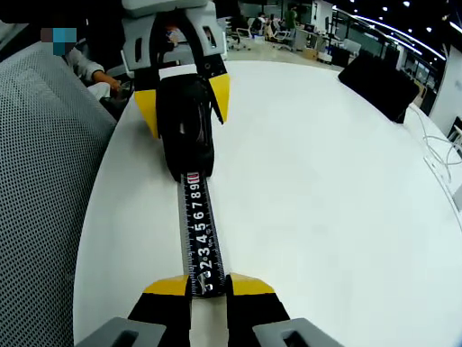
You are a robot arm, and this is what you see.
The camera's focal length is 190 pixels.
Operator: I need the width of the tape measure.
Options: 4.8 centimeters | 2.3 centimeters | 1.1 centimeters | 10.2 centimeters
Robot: 2.3 centimeters
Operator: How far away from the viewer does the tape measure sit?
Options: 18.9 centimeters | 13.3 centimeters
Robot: 13.3 centimeters
